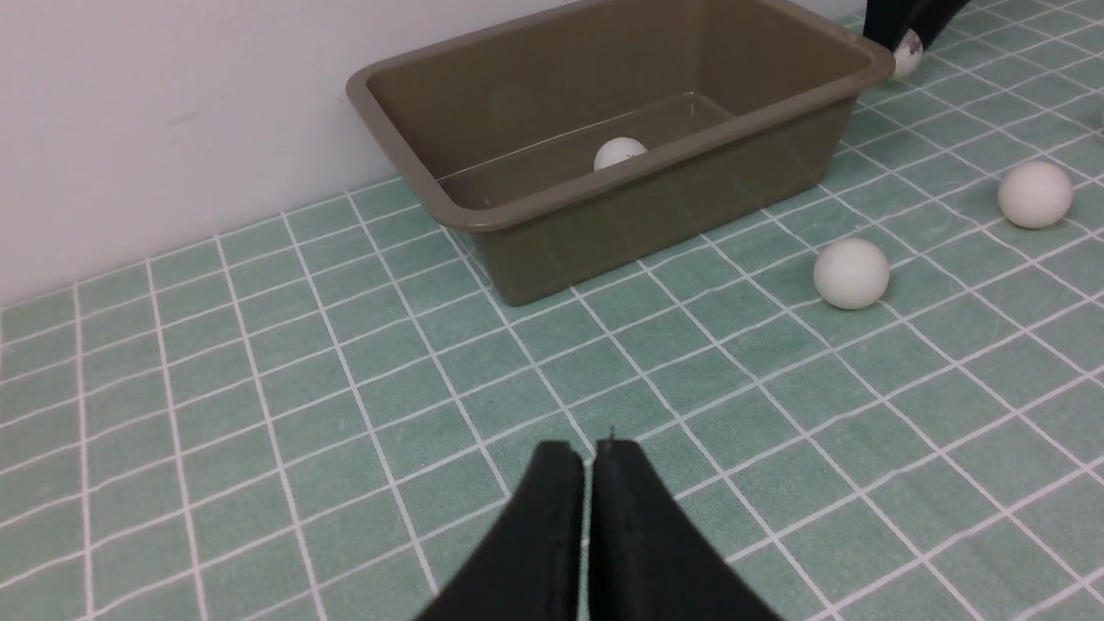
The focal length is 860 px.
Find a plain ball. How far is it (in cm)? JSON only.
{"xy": [850, 265], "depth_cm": 47.6}
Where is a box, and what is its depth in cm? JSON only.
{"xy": [684, 62], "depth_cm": 69.8}
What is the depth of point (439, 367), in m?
0.500
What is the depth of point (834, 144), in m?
0.565
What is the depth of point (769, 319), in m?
0.500
